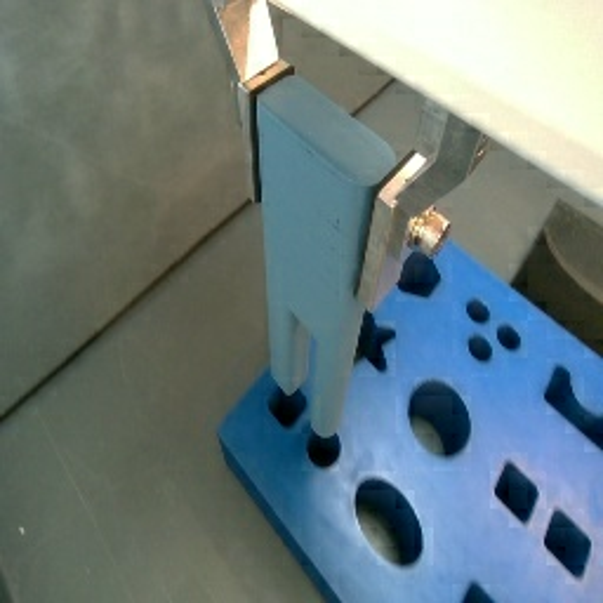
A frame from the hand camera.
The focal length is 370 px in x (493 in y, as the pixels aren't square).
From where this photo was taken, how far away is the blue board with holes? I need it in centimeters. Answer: About 23.9 cm from the camera.
